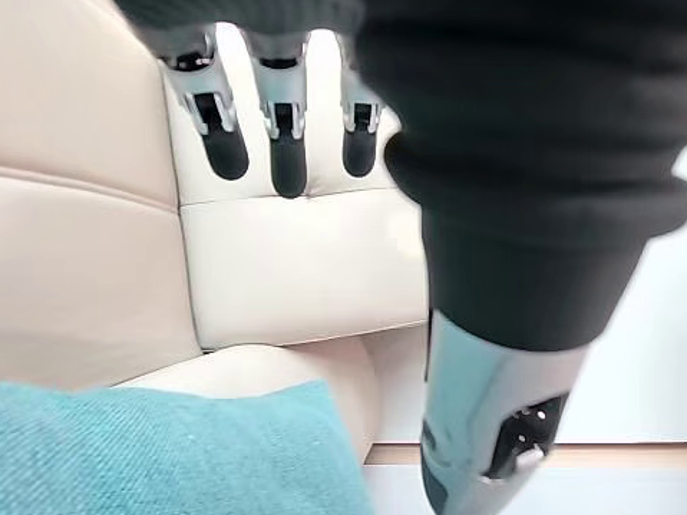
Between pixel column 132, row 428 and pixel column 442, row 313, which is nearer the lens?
pixel column 442, row 313

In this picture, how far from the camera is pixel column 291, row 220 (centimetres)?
61.4

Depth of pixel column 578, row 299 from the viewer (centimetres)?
6.0

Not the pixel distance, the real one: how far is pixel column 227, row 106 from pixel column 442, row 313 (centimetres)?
12.0

